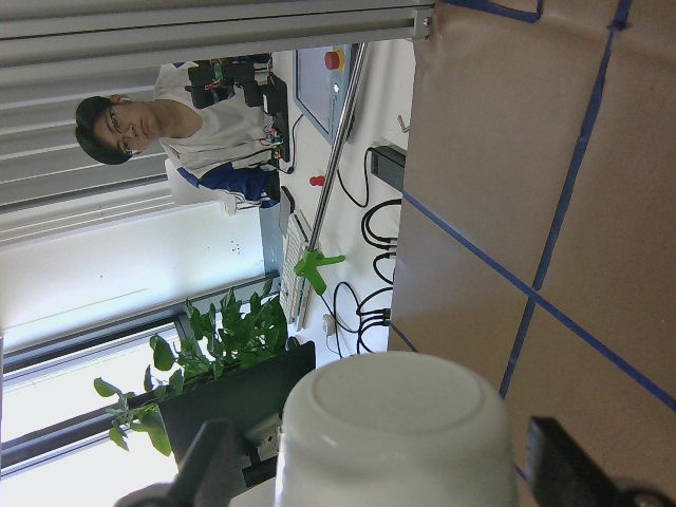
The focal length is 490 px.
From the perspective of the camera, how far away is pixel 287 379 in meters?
1.018

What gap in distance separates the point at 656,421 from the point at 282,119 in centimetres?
97.9

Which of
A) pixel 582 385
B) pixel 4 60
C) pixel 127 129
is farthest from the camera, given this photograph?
pixel 127 129

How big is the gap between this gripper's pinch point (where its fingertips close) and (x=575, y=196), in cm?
34.3

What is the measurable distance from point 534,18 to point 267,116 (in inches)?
35.72

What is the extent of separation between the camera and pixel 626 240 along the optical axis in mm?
392

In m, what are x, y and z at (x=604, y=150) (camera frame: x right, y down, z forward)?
(0.209, -0.082, 0.388)

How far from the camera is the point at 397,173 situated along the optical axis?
0.750 m

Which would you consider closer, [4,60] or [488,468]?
[488,468]

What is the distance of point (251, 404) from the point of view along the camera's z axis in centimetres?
99.6

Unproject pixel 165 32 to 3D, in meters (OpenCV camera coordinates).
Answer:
(-0.143, -0.181, 0.401)

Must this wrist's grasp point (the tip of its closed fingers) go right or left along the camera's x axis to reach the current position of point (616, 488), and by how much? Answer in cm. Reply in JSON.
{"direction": "right", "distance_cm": 5.0}

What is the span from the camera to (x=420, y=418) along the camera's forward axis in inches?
4.10

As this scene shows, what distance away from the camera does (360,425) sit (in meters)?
0.103

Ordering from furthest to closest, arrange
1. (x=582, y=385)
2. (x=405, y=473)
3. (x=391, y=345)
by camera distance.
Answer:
(x=391, y=345), (x=582, y=385), (x=405, y=473)

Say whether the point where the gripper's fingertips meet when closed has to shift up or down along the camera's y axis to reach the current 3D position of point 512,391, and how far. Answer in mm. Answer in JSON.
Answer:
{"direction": "down", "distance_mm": 103}

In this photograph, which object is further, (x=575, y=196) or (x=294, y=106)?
(x=294, y=106)

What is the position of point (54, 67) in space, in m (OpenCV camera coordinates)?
(-0.221, -0.145, 0.379)

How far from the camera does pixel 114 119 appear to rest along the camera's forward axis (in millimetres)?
1359

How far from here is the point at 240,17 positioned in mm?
422

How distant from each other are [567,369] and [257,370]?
24.12 inches

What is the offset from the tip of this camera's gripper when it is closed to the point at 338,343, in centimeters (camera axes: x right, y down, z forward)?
(-1.6, 17.4, 110.1)

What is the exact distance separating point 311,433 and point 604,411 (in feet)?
1.469

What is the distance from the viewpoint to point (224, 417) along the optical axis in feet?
3.198

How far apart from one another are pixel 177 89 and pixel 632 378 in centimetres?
138.4

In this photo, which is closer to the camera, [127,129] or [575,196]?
[575,196]

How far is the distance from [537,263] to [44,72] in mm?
461
